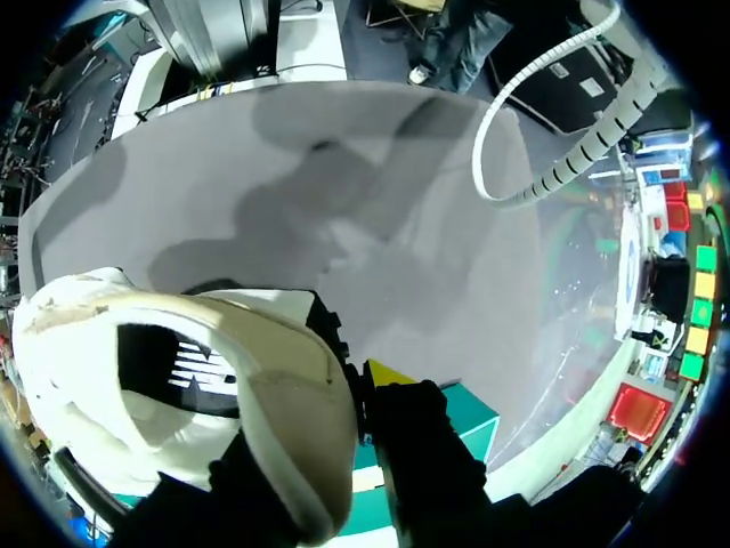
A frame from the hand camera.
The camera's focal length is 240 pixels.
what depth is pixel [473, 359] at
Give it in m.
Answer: 0.454 meters
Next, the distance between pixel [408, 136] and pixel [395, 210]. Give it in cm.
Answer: 14.7 centimeters
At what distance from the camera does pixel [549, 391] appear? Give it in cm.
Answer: 139.2 centimeters
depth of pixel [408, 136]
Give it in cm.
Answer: 38.1 centimeters
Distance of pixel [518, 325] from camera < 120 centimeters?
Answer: yes
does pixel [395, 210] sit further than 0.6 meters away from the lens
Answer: no
